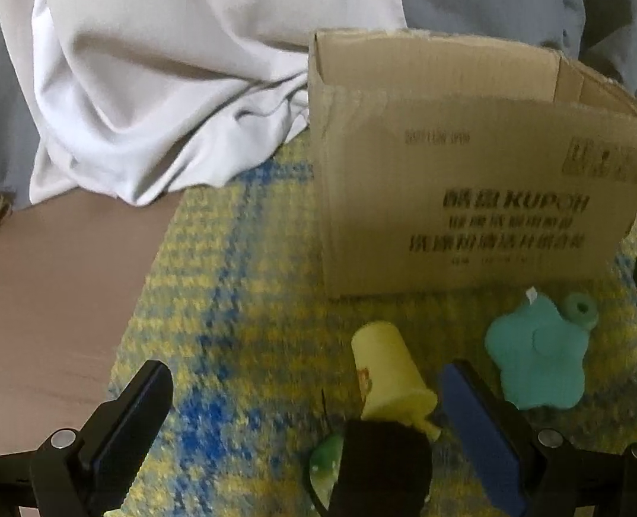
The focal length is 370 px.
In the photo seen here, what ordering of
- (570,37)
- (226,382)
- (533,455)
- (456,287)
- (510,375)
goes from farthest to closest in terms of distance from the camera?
1. (570,37)
2. (456,287)
3. (226,382)
4. (510,375)
5. (533,455)

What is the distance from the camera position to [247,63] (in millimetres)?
353

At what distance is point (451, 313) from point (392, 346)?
66mm

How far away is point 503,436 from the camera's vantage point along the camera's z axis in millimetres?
69

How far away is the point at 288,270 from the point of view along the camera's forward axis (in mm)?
272

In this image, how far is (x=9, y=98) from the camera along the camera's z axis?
1.171 feet

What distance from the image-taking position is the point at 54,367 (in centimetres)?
22.2

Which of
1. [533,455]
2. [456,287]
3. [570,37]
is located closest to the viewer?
[533,455]

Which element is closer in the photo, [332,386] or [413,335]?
[332,386]

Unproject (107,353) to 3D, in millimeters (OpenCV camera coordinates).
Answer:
(-155, 71, 231)

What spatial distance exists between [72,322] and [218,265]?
140 mm

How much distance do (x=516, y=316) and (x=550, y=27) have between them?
0.317 metres

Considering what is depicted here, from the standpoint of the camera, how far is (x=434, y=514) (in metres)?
0.145

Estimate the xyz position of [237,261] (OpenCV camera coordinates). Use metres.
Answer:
(-0.064, 0.002, 0.282)

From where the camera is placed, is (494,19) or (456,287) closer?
(456,287)

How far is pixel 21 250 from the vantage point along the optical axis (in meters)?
0.331

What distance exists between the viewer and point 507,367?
18.5 cm

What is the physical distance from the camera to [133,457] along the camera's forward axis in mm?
74

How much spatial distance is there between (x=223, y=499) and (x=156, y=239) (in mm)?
239

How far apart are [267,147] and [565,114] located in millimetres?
303

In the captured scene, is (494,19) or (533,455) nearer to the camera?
(533,455)

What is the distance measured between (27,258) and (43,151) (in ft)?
0.550

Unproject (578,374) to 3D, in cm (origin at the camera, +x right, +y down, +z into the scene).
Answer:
(14.9, 6.5, 16.1)
